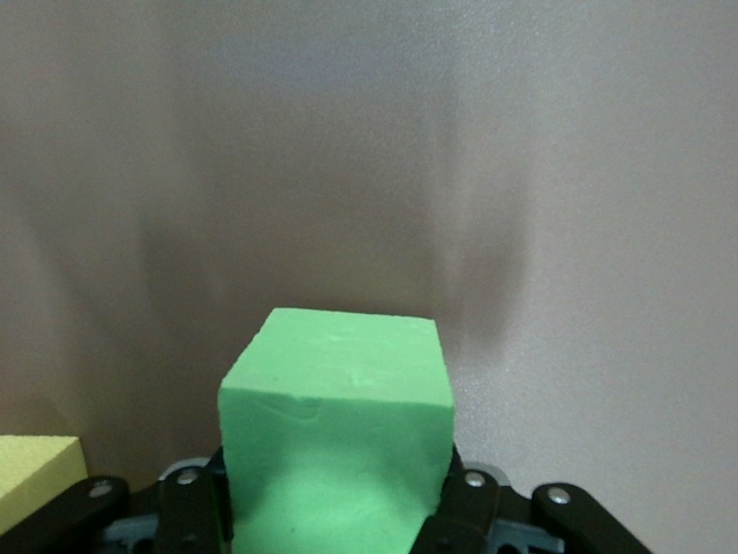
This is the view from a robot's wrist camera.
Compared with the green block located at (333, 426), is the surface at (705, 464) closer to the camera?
no
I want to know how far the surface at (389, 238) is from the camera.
16.5 centimetres
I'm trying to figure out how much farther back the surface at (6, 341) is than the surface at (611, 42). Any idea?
4.7 centimetres
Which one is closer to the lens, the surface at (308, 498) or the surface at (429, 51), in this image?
the surface at (308, 498)
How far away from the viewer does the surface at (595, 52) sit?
14.5 centimetres
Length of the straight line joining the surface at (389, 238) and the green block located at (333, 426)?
7.7 centimetres
